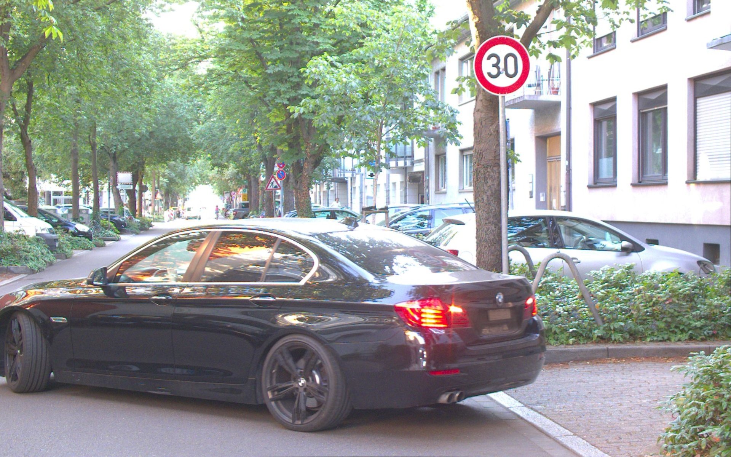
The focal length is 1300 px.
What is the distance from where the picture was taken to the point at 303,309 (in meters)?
8.72

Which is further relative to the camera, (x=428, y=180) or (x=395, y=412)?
(x=428, y=180)

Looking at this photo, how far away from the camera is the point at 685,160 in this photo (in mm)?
24970

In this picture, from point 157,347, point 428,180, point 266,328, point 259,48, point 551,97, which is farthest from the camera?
point 428,180

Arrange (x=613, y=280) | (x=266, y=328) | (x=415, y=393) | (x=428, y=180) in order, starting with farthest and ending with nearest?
(x=428, y=180) → (x=613, y=280) → (x=266, y=328) → (x=415, y=393)

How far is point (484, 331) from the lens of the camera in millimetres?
8744

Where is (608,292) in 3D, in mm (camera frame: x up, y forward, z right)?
(-705, 13451, 2530)

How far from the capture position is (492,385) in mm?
8734

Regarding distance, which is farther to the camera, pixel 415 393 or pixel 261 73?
pixel 261 73

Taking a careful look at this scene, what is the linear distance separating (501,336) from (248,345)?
5.72 ft

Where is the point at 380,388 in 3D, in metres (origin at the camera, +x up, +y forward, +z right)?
(-1.08, 8.60, 0.12)

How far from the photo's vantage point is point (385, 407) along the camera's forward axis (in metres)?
8.50

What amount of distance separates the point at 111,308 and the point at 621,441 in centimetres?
393

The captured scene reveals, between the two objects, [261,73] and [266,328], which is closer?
[266,328]

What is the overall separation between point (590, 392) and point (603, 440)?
7.42 ft

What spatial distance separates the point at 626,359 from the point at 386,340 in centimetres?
459

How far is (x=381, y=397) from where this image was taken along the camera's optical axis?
8.59 meters

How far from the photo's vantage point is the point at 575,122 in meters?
32.7

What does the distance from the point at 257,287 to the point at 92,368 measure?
175 centimetres

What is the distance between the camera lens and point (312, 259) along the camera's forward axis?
8869mm

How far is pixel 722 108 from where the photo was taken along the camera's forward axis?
23526 mm

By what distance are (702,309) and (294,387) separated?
611 cm

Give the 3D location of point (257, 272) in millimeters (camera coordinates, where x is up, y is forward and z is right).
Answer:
(-357, 9728, -788)
